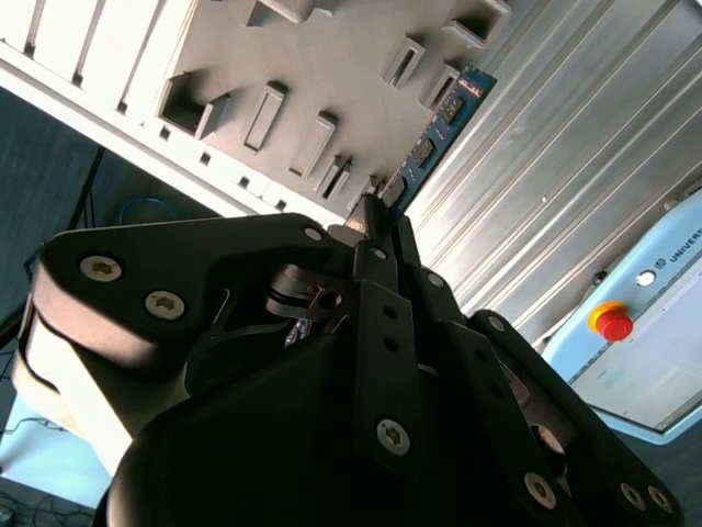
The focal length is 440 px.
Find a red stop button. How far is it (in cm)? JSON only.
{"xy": [613, 321], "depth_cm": 39.2}
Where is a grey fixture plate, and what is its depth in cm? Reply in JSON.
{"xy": [319, 66], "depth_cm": 34.4}
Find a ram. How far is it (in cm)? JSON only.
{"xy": [441, 131], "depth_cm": 14.9}
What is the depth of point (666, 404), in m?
0.487
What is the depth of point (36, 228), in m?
1.373
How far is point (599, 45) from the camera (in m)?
0.335
